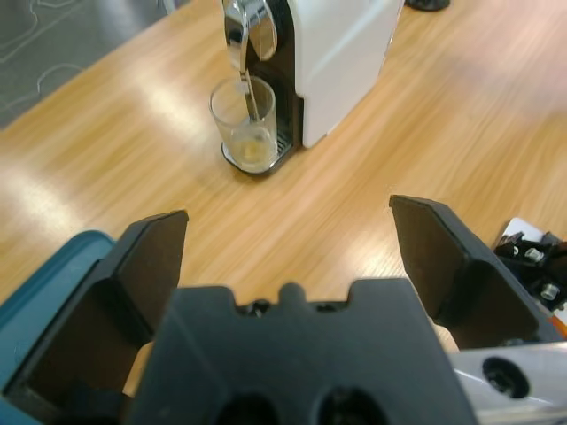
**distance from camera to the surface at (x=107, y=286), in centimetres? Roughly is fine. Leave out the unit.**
7

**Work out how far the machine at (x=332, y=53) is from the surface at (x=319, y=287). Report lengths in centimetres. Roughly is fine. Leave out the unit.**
26

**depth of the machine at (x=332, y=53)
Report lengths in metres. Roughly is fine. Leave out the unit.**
0.28

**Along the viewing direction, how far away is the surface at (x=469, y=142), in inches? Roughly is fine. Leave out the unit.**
15

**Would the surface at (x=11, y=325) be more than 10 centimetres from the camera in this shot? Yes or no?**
Yes.

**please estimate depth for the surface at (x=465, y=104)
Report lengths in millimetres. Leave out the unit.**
418

